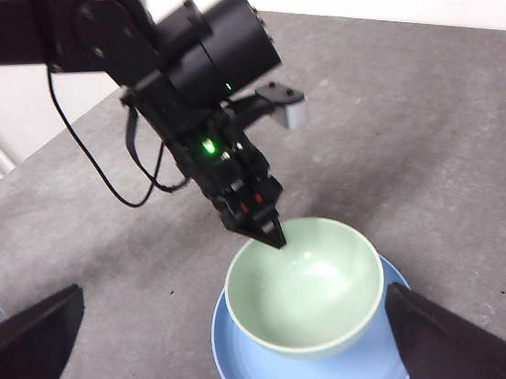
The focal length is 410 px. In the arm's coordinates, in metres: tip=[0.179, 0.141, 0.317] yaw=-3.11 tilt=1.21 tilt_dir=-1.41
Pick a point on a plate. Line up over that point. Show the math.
Plate: pixel (236, 367)
Going straight down, the gripper lands: below the picture
Error right in the picture ≈ -0.088 m
Error up in the picture ≈ 0.111 m
Picture right, in the arm's axes = (cos(yaw), sin(yaw)) = (cos(-3.11), sin(-3.11)) = (-1.000, -0.032)
Picture up, in the arm's axes = (-sin(yaw), cos(yaw)) = (0.032, -1.000)
Move = error right · picture right + error up · picture up = -0.088 · (-1.000, -0.032) + 0.111 · (0.032, -1.000) = (0.092, -0.108) m
Target = tip + move = (0.179, 0.141) + (0.092, -0.108) = (0.271, 0.033) m
Length of the move = √(0.092² + (-0.108)²) = 0.142 m
Lined up already (within 0.02 m)? 0.142 ≥ 0.02, so no
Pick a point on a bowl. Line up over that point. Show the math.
Bowl: pixel (304, 286)
Going straight down, the gripper lands: below the picture
Error right in the picture ≈ -0.008 m
Error up in the picture ≈ 0.163 m
Picture right, in the arm's axes = (cos(yaw), sin(yaw)) = (cos(-3.11), sin(-3.11)) = (-1.000, -0.032)
Picture up, in the arm's axes = (-sin(yaw), cos(yaw)) = (0.032, -1.000)
Move = error right · picture right + error up · picture up = -0.008 · (-1.000, -0.032) + 0.163 · (0.032, -1.000) = (0.013, -0.163) m
Target = tip + move = (0.179, 0.141) + (0.013, -0.163) = (0.192, -0.022) m
Length of the move = √(0.013² + (-0.163)²) = 0.164 m
Lined up already (within 0.02 m)? 0.164 ≥ 0.02, so no
